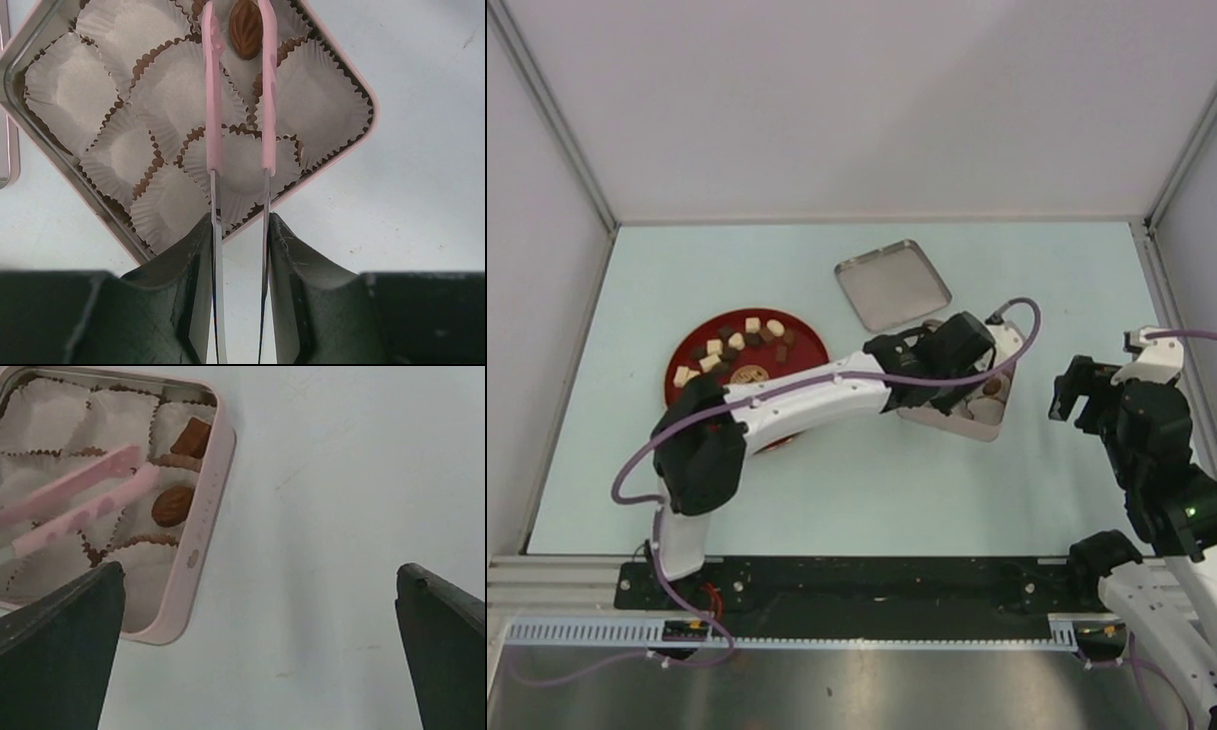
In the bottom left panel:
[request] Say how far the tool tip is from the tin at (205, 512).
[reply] 8.6 in away.
